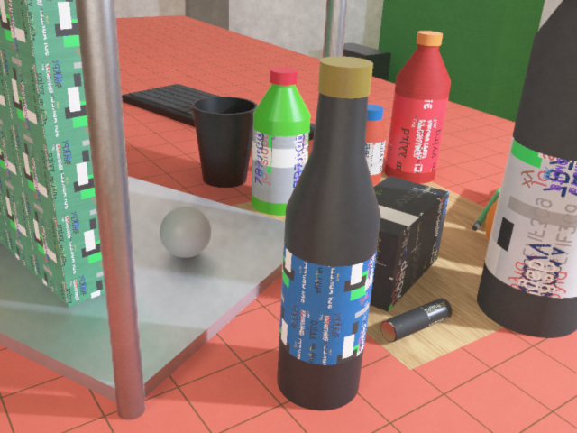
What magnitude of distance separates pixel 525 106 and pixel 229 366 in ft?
0.974

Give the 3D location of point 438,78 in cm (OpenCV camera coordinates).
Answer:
(18.4, -16.9, 73.4)

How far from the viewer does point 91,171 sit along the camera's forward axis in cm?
45.5

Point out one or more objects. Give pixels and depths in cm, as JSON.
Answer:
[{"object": "bottle", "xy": [418, 113], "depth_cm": 74.7}]

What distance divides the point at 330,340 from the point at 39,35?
27.5cm

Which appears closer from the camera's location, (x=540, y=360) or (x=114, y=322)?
(x=114, y=322)

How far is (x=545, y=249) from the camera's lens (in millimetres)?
466

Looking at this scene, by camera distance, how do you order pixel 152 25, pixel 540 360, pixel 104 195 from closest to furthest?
pixel 104 195 < pixel 540 360 < pixel 152 25

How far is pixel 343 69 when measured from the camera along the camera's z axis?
325 mm

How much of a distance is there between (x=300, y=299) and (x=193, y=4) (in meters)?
3.191

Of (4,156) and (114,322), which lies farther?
(4,156)

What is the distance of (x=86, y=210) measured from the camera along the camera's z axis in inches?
18.25

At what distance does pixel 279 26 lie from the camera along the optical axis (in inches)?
154.72

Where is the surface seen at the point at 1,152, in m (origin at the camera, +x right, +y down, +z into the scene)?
(-0.238, -0.054, 0.497)

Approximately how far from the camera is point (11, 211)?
0.522 m

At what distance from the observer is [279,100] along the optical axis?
0.637 meters

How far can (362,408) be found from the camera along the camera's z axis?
0.416m

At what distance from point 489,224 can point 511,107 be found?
9.347ft
